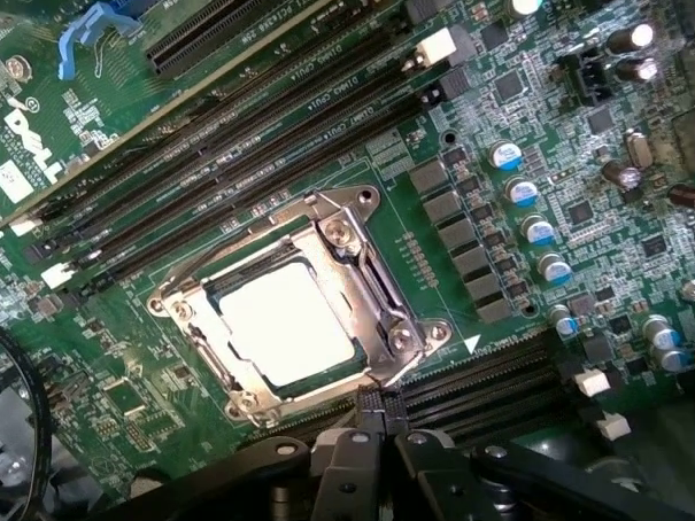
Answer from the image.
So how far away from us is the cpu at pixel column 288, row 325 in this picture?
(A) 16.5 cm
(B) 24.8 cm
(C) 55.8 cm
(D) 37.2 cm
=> A
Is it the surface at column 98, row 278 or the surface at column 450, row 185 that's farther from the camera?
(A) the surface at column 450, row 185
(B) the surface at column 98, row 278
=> B
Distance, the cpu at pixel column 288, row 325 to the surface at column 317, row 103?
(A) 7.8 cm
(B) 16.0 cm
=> A
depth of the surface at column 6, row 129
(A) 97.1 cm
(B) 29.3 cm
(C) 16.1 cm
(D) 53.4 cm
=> C
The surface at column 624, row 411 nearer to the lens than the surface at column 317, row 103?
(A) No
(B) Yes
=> A
